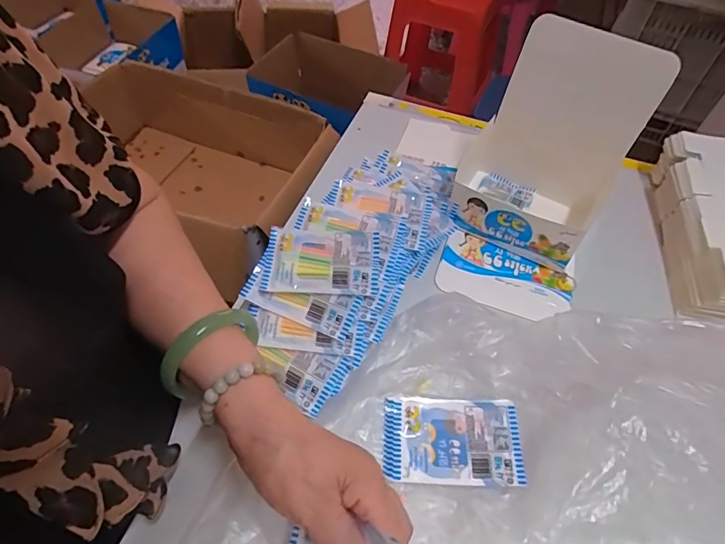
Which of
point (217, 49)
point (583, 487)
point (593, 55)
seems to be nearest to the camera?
point (583, 487)

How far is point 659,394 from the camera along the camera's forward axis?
0.333 meters

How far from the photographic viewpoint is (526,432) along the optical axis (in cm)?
38.4

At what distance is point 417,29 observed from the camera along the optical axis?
158.3 cm

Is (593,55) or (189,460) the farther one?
(593,55)

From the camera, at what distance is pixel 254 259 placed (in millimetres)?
687

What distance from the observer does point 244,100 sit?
2.781 feet

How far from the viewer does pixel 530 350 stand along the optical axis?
39.6 centimetres

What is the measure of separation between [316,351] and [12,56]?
0.918 ft

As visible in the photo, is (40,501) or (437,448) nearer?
(40,501)

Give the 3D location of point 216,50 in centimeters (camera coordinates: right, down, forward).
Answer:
(-48.7, -73.9, 152.2)

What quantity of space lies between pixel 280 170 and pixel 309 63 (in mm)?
434

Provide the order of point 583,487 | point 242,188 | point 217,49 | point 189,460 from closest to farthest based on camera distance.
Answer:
point 583,487
point 189,460
point 242,188
point 217,49

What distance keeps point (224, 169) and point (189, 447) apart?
0.660 metres

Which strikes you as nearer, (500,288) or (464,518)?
(464,518)

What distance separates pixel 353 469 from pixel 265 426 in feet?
0.193

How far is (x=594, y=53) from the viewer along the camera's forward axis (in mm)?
429

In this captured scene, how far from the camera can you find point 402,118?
0.678m

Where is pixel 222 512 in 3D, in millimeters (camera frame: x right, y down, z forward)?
(-108, 185, 351)

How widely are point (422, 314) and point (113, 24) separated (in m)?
1.314

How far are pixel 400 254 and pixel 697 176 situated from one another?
0.377 metres

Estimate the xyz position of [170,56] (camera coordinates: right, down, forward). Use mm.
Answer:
(-514, -577, 1219)

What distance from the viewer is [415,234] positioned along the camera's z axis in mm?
448
